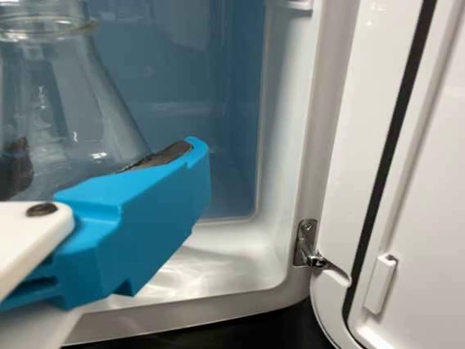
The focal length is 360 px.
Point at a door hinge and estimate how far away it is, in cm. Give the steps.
Location: (306, 256)
Edges: (310, 266), (316, 220)
Size in pixels = sqrt((316 - 310)^2 + (266 - 220)^2) = 46 px
Actual size: about 2.7 cm
Distance = focal length * actual size / size in pixels = 360 * 2.7 / 46 = 21.1 cm
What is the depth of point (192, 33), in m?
0.334
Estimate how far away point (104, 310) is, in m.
0.211
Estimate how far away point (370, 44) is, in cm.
15.0
